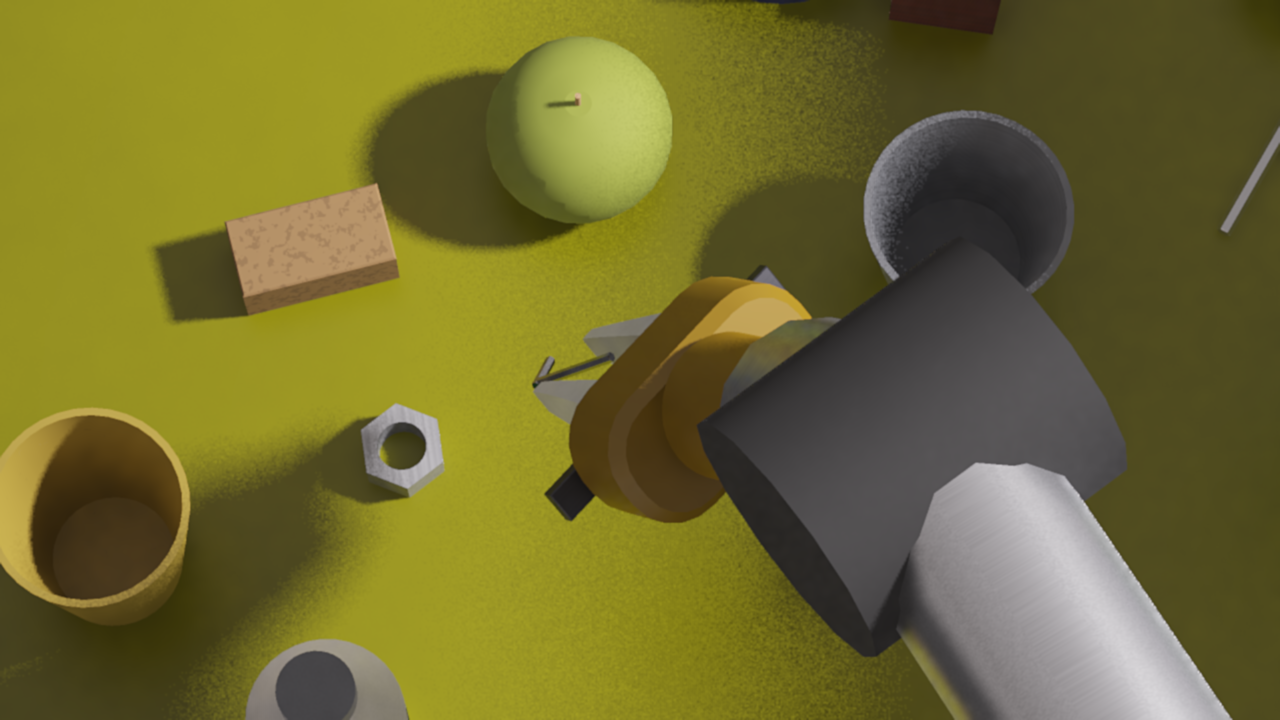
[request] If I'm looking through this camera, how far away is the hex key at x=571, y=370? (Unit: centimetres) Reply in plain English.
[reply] Around 177 cm.
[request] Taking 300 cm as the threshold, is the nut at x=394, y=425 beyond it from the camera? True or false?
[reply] False.
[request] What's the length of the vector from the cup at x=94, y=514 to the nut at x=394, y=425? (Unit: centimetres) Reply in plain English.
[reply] Around 13 cm, point to point.
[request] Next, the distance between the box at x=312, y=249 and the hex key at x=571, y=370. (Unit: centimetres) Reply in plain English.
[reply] My estimate is 15 cm.
